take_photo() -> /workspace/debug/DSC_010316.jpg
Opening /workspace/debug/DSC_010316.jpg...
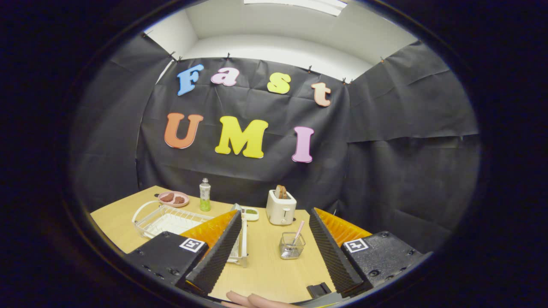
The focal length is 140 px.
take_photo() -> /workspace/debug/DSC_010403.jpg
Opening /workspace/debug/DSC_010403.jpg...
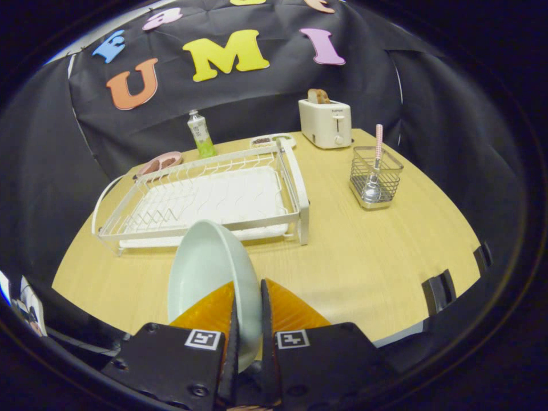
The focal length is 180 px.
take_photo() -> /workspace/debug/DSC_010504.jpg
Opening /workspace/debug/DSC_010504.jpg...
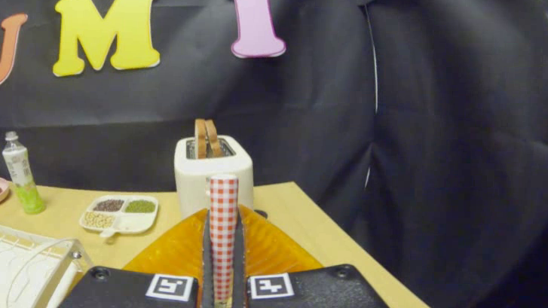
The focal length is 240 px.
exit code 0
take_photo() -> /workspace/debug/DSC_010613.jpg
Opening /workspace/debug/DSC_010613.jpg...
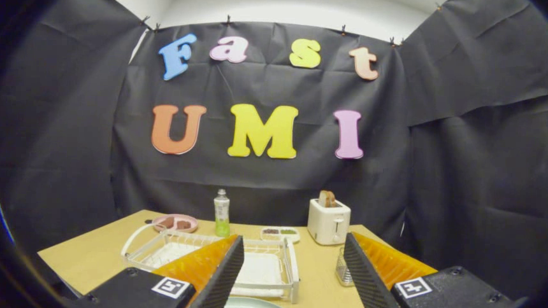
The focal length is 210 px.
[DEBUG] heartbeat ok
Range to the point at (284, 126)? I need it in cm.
105.9 centimeters
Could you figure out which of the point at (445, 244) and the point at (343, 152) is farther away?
the point at (343, 152)
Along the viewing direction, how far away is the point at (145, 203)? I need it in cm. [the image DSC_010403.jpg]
42.8 centimeters
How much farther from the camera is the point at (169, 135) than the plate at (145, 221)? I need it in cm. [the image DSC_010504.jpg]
21.7 centimeters
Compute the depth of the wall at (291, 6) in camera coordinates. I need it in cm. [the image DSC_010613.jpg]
111.2 centimeters
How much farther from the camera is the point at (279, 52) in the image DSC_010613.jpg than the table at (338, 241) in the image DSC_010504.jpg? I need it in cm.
69.6 centimeters
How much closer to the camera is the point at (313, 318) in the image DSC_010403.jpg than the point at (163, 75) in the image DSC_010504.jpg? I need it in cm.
49.2 centimeters
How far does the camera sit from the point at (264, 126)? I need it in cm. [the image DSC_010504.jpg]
71.5 centimeters
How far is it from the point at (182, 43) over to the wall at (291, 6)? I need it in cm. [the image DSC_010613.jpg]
82.8 centimeters
